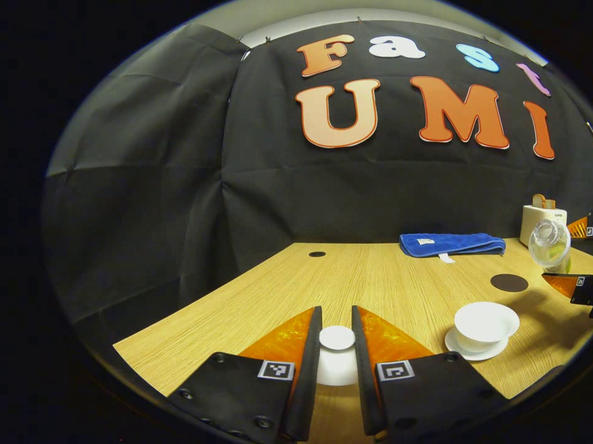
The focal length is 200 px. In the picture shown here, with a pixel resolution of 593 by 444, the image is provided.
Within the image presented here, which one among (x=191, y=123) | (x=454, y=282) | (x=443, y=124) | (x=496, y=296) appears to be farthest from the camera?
(x=191, y=123)

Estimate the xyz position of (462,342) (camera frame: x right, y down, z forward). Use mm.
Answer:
(166, 150, 113)

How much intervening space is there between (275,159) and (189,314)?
62.3 centimetres

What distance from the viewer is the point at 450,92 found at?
379mm

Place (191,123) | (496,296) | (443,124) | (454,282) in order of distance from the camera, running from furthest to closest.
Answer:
1. (191,123)
2. (443,124)
3. (454,282)
4. (496,296)

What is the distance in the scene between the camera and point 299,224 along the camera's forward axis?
0.743 metres

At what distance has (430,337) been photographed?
0.582ft

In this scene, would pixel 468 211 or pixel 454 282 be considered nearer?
pixel 454 282

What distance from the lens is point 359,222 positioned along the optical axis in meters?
0.669

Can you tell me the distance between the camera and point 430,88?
413mm

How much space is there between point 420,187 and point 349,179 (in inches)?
9.69

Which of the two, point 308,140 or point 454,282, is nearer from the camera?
point 454,282

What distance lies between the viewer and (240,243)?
0.795 meters

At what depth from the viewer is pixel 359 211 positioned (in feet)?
2.156

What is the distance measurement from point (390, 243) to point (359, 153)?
1.250 feet

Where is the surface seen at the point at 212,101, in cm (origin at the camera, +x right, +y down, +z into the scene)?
(-37.1, -54.1, 60.6)

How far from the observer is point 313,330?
107 mm

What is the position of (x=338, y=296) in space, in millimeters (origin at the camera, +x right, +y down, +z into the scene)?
(76, 164, 347)

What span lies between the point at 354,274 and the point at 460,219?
458mm

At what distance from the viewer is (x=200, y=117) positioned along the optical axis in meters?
0.578

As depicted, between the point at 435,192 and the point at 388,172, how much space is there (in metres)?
0.182

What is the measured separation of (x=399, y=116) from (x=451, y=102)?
8.62 inches

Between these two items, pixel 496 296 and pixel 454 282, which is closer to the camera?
pixel 496 296
